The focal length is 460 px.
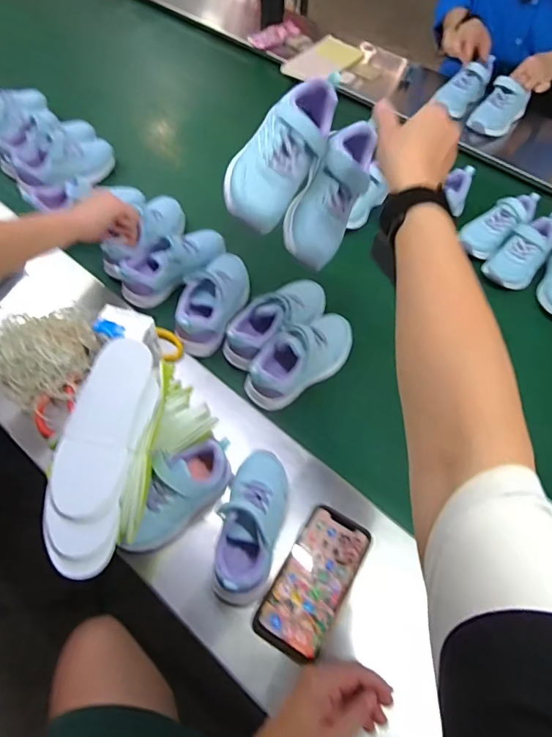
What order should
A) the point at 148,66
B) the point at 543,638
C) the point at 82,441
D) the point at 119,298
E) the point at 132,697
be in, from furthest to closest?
the point at 148,66
the point at 119,298
the point at 132,697
the point at 82,441
the point at 543,638

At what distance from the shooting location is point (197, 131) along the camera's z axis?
4.492 feet

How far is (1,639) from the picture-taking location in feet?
3.465

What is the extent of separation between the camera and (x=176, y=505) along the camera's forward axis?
1.674ft

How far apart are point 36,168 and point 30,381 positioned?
0.454 m

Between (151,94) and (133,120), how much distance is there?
0.286 ft

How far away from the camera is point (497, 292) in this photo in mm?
804

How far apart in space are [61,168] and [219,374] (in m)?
0.508

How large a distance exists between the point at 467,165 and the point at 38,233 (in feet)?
2.475

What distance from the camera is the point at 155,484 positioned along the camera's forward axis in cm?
50.2

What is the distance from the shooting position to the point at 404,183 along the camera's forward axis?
37.4 centimetres

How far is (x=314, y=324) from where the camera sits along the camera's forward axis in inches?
27.21

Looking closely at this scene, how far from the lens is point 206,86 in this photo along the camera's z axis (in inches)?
51.88

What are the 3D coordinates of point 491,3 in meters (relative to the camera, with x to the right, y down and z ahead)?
(0.523, -0.885, 1.105)

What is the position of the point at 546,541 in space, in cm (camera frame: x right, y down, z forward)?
(13.7, 8.7, 23.1)

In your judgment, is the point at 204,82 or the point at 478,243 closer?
the point at 478,243

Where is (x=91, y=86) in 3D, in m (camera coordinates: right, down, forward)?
(-0.506, -0.774, 1.253)

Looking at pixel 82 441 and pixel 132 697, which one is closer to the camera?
pixel 82 441

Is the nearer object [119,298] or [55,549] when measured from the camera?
[55,549]

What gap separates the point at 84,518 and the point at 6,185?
2.670ft

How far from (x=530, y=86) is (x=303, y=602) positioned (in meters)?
1.155

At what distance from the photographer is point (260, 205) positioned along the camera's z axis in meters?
0.498

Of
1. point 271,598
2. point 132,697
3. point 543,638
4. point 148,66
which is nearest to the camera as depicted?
point 543,638
